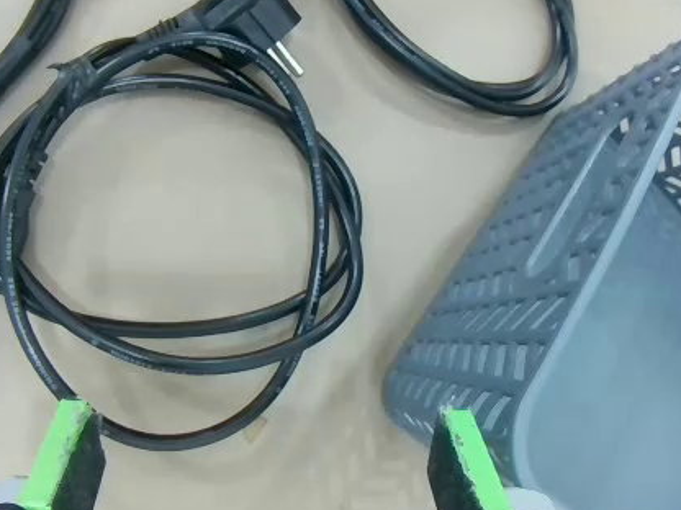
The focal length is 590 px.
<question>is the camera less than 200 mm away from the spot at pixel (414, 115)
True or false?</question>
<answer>false</answer>
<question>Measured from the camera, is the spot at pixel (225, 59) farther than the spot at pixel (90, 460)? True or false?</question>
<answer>true</answer>
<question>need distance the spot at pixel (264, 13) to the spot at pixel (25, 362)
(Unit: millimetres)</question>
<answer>around 175 mm</answer>
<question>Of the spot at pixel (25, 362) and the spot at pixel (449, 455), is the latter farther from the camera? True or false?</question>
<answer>false</answer>
